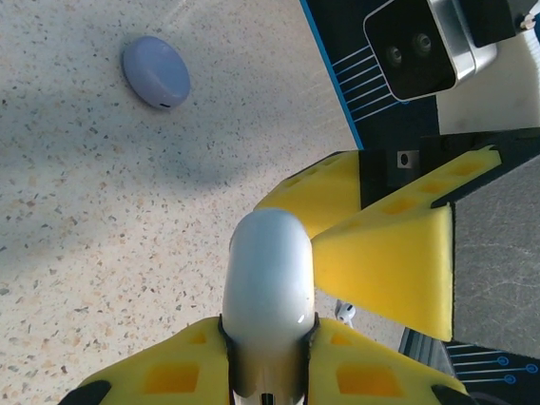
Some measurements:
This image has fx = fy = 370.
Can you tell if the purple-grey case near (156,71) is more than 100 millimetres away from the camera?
yes
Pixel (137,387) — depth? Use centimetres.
The depth of pixel (137,387) is 6.2 centimetres.
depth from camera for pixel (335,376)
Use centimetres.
The estimated depth of pixel (335,376) from the camera is 6.5 centimetres.
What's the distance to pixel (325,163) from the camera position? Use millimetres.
Relative to the camera, pixel (325,163) sits at a depth of 192 millimetres.
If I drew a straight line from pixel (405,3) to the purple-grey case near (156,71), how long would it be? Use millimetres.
Taking depth into account, pixel (405,3) and the purple-grey case near (156,71) are 159 millimetres apart.
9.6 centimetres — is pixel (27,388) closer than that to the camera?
no
